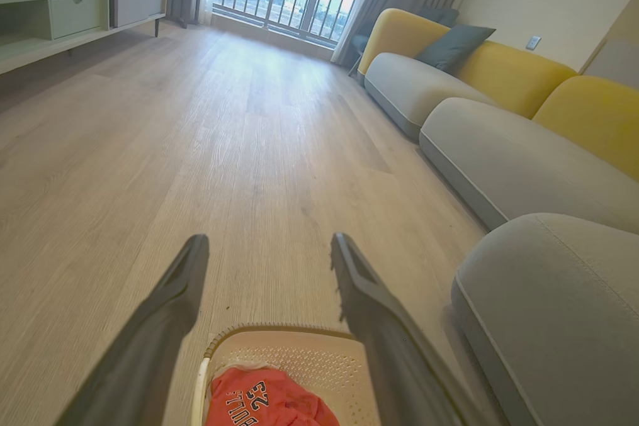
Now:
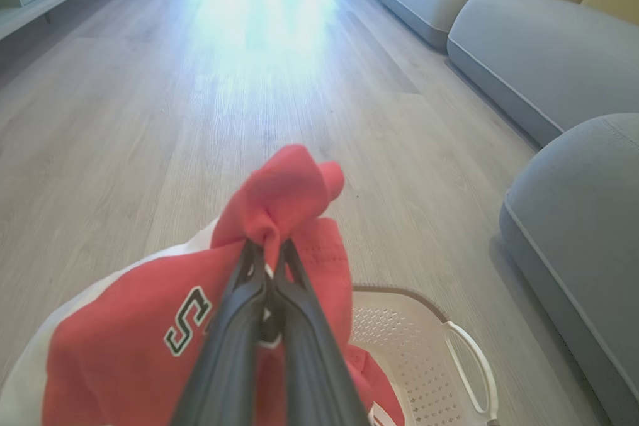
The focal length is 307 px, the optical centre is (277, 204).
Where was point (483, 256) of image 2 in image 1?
[435, 323]
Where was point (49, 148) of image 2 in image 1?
[51, 168]
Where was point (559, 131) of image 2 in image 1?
[506, 221]
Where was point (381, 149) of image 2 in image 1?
[355, 216]
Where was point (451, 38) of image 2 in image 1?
[422, 131]
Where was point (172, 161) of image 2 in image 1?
[166, 198]
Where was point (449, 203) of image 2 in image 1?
[410, 272]
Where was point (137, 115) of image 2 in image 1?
[139, 152]
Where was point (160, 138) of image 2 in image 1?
[158, 176]
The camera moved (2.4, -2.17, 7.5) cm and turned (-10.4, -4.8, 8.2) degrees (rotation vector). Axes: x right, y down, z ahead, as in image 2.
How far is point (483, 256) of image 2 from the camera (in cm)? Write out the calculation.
In image 1: (435, 323)
Lens distortion: small
Corrected for the turn = (435, 323) rotated by (10.4, 4.8, -8.2) degrees = (472, 242)
Parallax in y = 242 − 256 = -14 px
Pixels from centre = 242 − 204 = 38 px
Depth = (focal length × move down − pixels from centre × move ahead) / parallax = (307 × (-2.17) − 38 × 7.5) / (-14) = (-666.19 − 285) / (-14) = -951.19 / (-14) = 67.9 cm
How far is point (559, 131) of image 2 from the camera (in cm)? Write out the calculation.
In image 1: (506, 221)
Lens distortion: too large to triangulate
Depth ≈ 93.0 cm
